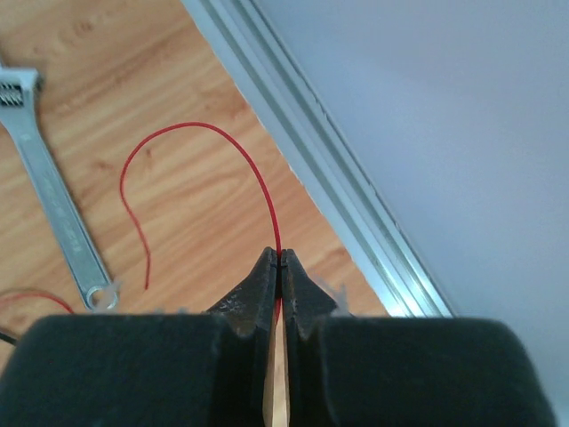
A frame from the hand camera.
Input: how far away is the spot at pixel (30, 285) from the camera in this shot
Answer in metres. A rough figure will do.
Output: 0.28
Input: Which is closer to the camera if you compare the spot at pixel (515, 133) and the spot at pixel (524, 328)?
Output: spot at pixel (515, 133)
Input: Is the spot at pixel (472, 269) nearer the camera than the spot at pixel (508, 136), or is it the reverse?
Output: spot at pixel (508, 136)
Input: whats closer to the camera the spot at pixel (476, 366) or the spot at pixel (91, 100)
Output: spot at pixel (476, 366)
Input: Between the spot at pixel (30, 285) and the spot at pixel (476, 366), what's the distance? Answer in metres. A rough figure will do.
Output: 0.34
